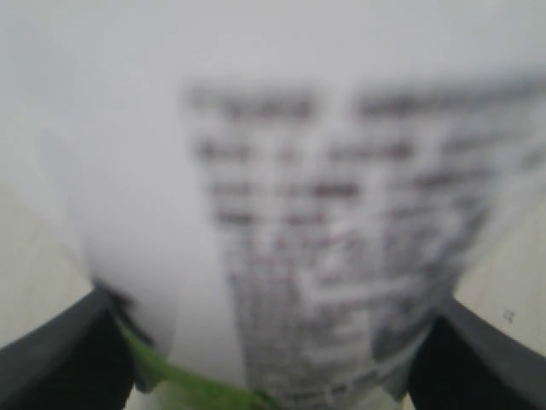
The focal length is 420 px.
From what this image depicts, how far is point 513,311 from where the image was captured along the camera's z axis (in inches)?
5.68

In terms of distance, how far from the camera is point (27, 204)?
0.609 feet

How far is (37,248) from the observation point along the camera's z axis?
170 mm

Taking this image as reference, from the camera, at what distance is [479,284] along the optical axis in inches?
5.96

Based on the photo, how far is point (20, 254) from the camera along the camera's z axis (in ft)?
0.551

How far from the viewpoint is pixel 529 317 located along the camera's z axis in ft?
0.468

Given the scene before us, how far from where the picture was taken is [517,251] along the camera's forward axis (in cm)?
16.0

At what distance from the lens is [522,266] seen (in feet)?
0.510

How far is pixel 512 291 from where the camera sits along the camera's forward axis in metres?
0.149

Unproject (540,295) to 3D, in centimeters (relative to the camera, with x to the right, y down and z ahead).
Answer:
(9.4, 3.8, 14.8)
